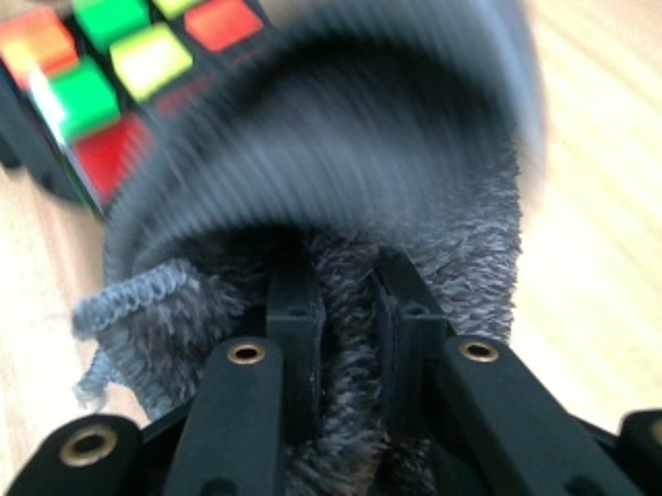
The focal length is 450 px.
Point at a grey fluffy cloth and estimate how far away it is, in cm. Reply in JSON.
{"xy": [346, 143], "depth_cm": 8.5}
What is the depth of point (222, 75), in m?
0.08
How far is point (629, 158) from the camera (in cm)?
26.5
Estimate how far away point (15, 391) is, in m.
0.16
